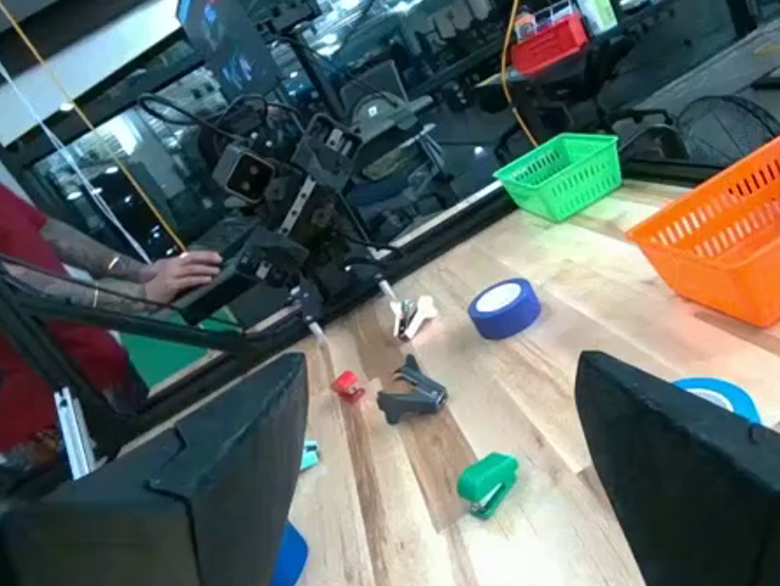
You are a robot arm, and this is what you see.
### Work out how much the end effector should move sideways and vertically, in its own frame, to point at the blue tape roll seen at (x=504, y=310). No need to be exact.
8 cm right, 14 cm down

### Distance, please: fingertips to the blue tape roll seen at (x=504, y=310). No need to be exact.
39 cm

